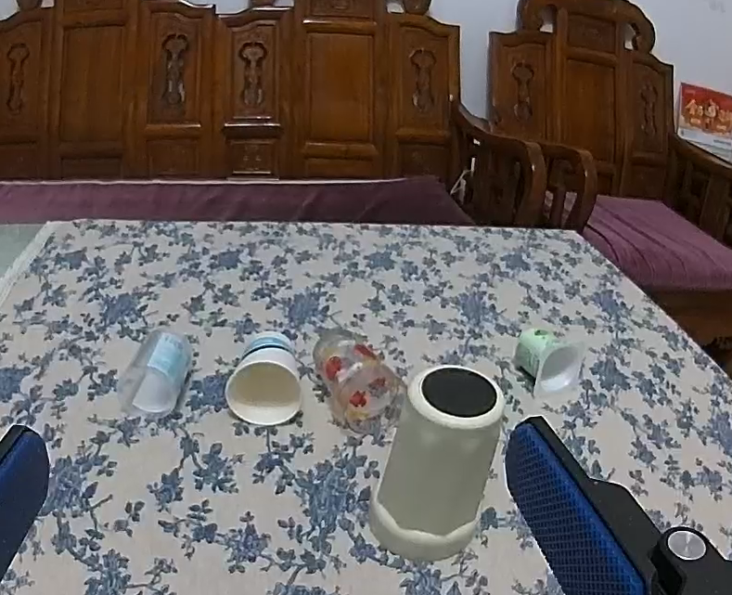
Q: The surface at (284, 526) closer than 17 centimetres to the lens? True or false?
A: False.
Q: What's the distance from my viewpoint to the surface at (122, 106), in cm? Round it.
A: 144 centimetres.
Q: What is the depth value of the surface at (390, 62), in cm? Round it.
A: 154 centimetres.
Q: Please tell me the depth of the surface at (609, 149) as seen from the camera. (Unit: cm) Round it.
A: 171 centimetres.
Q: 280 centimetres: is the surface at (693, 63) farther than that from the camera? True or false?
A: False.
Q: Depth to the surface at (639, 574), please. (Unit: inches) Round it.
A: 3 inches.
